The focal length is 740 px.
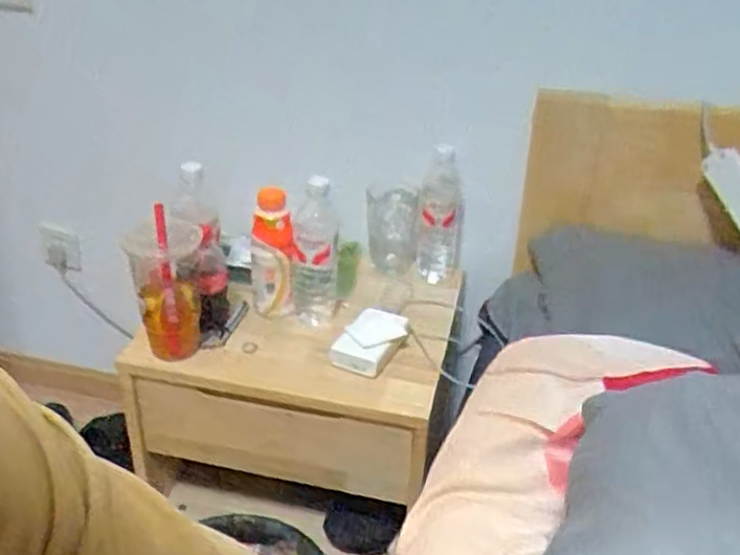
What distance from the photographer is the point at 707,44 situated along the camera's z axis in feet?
2.923

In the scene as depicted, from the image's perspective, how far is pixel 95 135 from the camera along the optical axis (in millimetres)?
1360

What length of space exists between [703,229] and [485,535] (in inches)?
21.82

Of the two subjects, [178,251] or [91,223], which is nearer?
[178,251]

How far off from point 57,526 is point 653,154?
98.0cm

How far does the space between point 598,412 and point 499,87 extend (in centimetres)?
40.1

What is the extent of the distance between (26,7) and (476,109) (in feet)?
2.685

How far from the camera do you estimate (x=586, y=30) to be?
724 millimetres

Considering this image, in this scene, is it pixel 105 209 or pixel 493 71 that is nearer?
pixel 493 71

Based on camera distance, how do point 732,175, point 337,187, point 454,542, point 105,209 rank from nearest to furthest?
point 454,542 → point 732,175 → point 337,187 → point 105,209

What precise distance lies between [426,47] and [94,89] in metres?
0.724

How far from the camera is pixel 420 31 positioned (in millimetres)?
820

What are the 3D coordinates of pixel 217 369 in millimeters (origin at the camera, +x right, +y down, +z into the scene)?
(-208, 125, 995)

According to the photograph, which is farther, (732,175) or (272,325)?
(272,325)

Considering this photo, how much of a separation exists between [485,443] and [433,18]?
1.499 feet

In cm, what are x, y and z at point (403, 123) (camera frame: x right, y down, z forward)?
(4.8, -22.2, 106.3)

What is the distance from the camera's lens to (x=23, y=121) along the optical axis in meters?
1.393

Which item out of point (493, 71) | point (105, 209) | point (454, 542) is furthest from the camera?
point (105, 209)

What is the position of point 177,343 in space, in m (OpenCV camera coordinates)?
(-0.262, 0.090, 0.992)

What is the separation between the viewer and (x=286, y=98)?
45.02 inches

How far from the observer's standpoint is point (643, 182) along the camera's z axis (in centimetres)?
109.6

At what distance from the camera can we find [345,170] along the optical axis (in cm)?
121.4

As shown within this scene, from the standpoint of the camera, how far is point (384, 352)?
3.222 feet
